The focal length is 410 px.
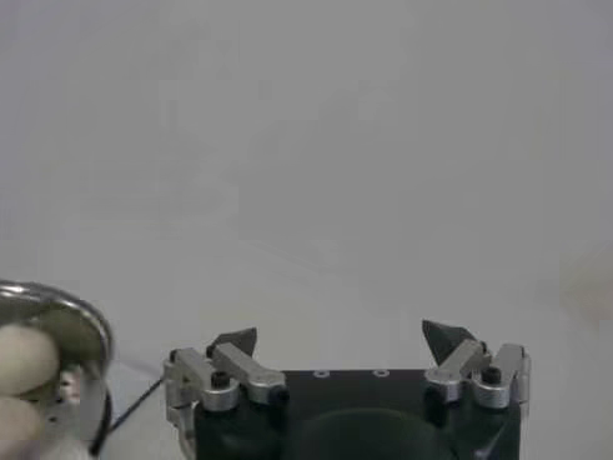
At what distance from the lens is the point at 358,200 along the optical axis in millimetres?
507

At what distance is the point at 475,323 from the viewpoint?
0.48 metres

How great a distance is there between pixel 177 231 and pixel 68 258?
23.4 cm

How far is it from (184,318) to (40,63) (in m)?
0.46

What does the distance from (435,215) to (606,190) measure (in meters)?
0.18

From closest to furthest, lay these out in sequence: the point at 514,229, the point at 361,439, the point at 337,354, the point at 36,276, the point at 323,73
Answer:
1. the point at 361,439
2. the point at 514,229
3. the point at 323,73
4. the point at 337,354
5. the point at 36,276

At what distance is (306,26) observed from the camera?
1.634ft

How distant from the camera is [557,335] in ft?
1.49

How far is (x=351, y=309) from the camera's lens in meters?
0.54

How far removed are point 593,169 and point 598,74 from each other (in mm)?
94

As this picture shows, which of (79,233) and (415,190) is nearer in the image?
(415,190)

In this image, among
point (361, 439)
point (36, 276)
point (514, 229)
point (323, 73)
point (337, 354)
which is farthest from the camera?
point (36, 276)

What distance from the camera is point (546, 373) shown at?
466mm

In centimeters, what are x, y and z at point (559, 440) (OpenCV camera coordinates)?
(30.6, 25.3, 47.4)

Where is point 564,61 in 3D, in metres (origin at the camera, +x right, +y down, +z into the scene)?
(0.263, -0.171, 0.408)

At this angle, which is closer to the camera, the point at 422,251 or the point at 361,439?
the point at 361,439

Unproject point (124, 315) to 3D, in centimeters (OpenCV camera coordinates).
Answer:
(-29.7, 14.0, 67.8)

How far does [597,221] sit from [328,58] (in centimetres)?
35.1

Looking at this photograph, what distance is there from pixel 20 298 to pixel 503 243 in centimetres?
53.2

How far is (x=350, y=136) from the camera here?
497 mm

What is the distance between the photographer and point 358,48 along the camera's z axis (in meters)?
0.48

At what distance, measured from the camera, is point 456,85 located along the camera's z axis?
447mm

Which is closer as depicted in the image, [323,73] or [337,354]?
[323,73]
